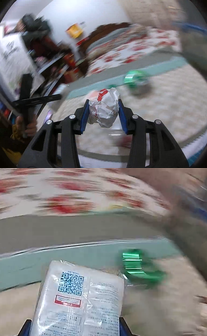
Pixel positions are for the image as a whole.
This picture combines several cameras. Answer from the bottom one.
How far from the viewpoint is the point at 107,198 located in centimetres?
90.8

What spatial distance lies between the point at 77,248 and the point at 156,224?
0.422 meters

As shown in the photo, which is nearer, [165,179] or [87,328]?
[87,328]

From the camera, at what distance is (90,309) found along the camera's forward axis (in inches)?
4.26

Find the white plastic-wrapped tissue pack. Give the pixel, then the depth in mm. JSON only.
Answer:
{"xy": [77, 331], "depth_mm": 96}

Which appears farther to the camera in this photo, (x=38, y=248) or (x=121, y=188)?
(x=121, y=188)

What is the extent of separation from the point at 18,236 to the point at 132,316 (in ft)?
1.034

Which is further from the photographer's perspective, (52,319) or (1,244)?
(1,244)

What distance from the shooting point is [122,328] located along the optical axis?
0.103 m

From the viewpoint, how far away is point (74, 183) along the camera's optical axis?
96.7 centimetres

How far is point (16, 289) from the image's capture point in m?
0.252

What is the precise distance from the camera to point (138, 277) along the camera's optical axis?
34.0cm

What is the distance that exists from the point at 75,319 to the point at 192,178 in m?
0.744

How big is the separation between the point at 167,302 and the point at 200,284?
0.732 feet

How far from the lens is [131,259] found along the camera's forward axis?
36.5 cm

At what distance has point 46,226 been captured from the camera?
0.429m

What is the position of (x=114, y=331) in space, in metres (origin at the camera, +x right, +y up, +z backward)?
(0.009, -0.053, -0.104)

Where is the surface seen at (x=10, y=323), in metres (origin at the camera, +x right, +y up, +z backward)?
(-0.140, -0.104, -0.204)
